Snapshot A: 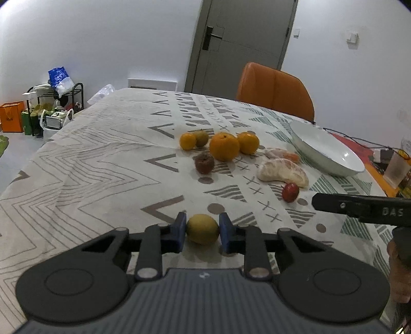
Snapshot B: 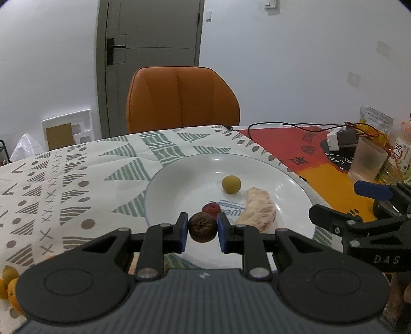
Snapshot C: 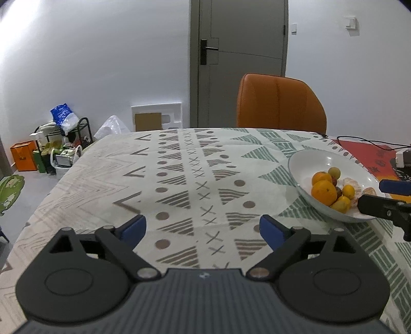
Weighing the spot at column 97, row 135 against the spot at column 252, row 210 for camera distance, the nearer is the spot at column 252, row 210.
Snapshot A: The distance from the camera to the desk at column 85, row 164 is 201 mm.
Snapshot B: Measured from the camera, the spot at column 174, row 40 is 1319 mm away.
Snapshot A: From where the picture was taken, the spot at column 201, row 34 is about 1351 mm away.
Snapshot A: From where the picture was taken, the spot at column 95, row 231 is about 135 mm away.
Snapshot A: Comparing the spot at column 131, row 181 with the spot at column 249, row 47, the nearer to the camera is the spot at column 131, row 181.
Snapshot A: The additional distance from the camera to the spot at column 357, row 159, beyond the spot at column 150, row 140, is 76 mm.
